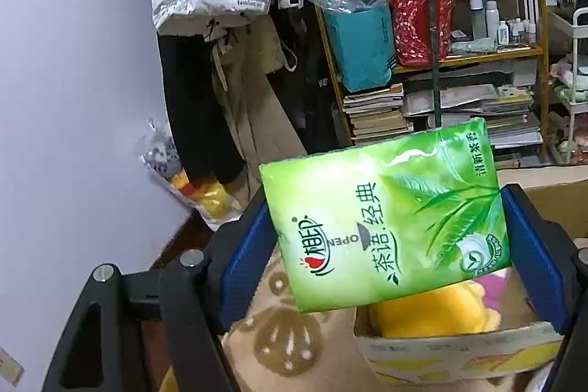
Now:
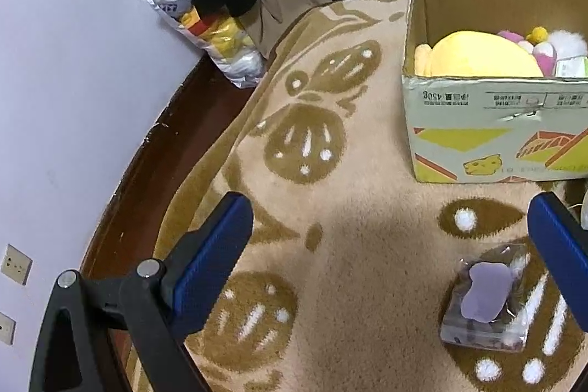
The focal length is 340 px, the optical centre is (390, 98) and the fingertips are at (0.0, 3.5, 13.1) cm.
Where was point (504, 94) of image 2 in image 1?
[436, 345]
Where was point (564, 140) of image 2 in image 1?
[500, 357]
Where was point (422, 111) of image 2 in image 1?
[372, 353]
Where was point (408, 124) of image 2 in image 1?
[364, 356]
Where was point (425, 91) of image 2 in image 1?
[372, 345]
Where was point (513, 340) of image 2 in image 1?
out of view
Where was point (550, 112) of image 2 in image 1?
[481, 348]
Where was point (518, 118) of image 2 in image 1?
[453, 353]
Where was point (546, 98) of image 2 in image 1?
[473, 343]
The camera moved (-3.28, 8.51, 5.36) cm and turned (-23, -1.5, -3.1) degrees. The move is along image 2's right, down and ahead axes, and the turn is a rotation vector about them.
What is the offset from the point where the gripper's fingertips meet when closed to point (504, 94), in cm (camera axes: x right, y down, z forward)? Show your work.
Match in image 1: (436, 345)
Lens distortion: too large to triangulate
Estimated depth ≈ 17.8 cm
Right of the camera ≈ 6.2 cm
Down from the camera ≈ -0.2 cm
Offset = (right, down, depth) − fingertips = (6.2, -0.2, 17.8) − (0.0, 3.5, 13.1) = (6.2, -3.7, 4.7) cm
Is that point where the fingertips would close? no
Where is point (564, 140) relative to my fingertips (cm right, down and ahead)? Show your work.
Match in image 1: (500, 357)
Lens distortion: noticeable, but triangulation still works here
Without the rotation = (500, 357) rotated by (23, 1.5, 3.1) degrees = (481, 190)
Shift in x = 481 − 564 = -83 px
Pixels from centre = 481 − 390 = 91 px
Depth = (focal length × move right − pixels from centre × move ahead) / shift = (340 × (-3.28) − 91 × 5.36) / (-83) = (-1115.2 − 487.76) / (-83) = -1602.96 / (-83) = 19.3 cm
Right of the camera ≈ 10.9 cm
Down from the camera ≈ 2.6 cm
Offset = (right, down, depth) − fingertips = (10.9, 2.6, 19.3) − (0.0, 3.5, 13.1) = (10.9, -0.9, 6.2) cm
Is that point where the fingertips would close? no
